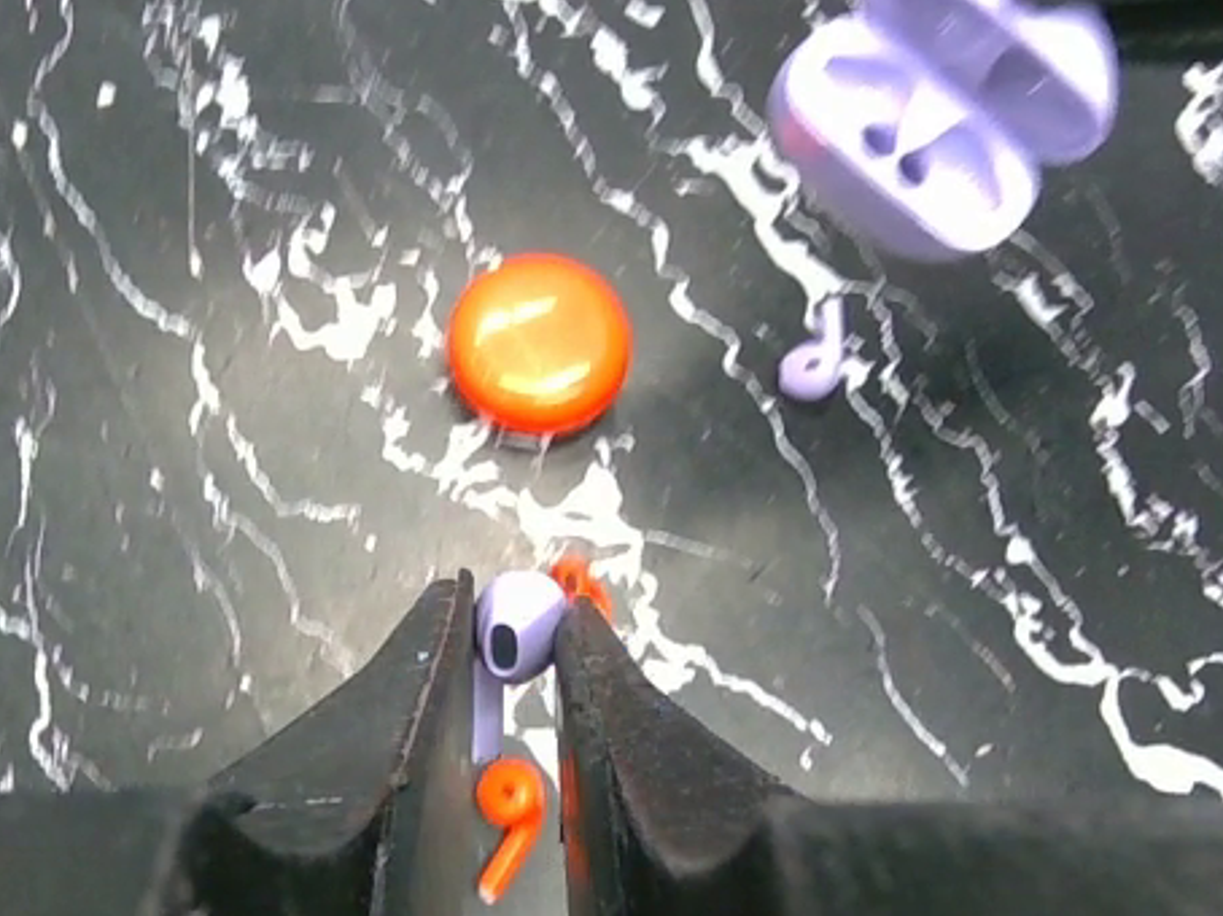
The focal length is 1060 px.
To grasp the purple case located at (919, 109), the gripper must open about 4.2cm.
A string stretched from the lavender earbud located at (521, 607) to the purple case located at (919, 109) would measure 10.9cm.
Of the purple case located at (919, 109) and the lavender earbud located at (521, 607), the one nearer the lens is the lavender earbud.
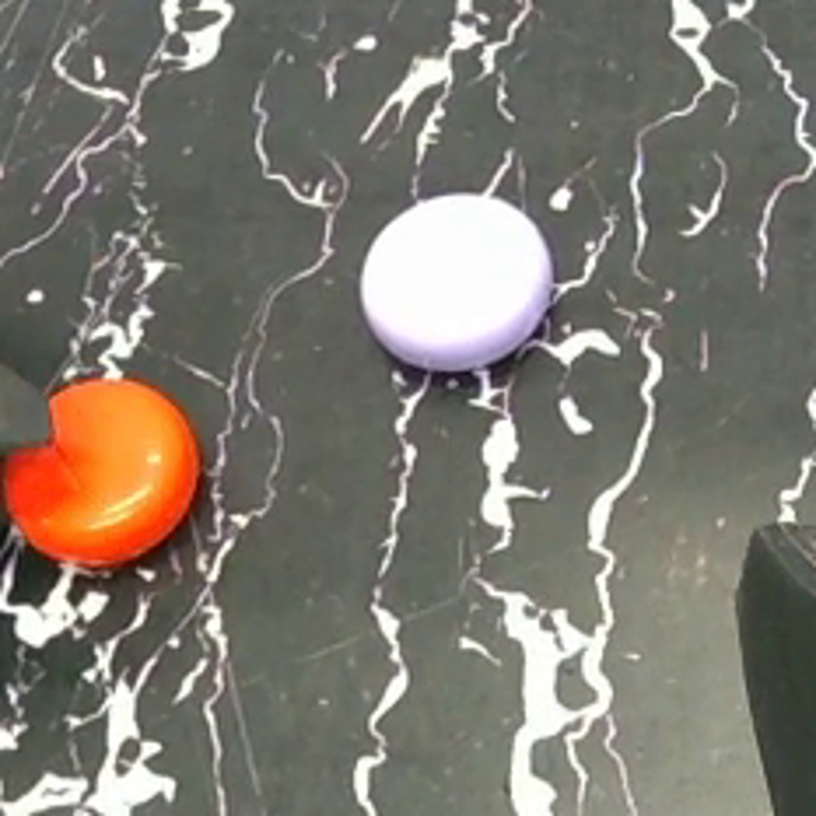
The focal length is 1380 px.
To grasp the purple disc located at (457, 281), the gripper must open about 4.8cm.
